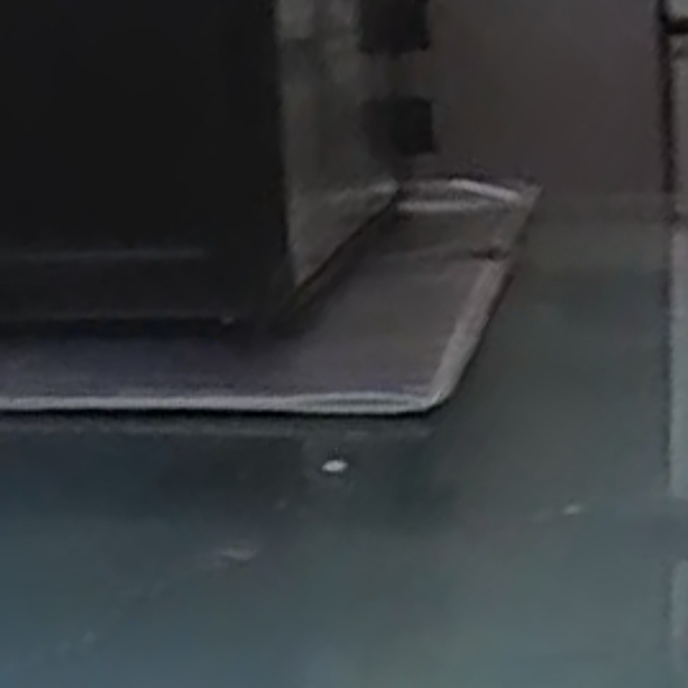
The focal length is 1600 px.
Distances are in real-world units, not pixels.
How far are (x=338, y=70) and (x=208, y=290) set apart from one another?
1.314 ft

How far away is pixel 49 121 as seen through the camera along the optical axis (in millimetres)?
876

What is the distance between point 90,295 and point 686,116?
3.423ft

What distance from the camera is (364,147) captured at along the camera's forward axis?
126.5 cm

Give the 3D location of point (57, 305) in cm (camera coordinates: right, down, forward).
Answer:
(-16.6, -2.2, 91.5)

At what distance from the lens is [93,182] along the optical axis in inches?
34.62

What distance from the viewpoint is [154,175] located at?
86.4cm

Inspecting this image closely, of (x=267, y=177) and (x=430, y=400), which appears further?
(x=267, y=177)

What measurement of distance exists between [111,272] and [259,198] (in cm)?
9.7

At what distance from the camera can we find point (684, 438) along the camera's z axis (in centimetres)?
159.8

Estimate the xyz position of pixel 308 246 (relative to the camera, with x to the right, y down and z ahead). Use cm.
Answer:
(-3.0, -8.0, 132.3)

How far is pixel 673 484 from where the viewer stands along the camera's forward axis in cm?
154.9

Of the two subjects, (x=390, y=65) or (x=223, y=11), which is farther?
(x=390, y=65)

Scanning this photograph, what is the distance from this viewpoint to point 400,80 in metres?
1.245

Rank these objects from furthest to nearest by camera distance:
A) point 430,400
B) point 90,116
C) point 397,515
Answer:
1. point 397,515
2. point 90,116
3. point 430,400

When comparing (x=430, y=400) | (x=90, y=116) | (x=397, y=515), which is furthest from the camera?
(x=397, y=515)

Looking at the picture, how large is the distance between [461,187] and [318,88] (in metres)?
0.136

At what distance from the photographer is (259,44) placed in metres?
0.836

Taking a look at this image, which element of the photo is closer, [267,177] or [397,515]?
[267,177]

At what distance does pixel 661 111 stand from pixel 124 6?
1091mm

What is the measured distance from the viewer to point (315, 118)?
1.253m

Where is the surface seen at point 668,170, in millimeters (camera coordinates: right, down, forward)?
(368, -199, 1862)

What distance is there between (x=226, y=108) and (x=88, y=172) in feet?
0.304
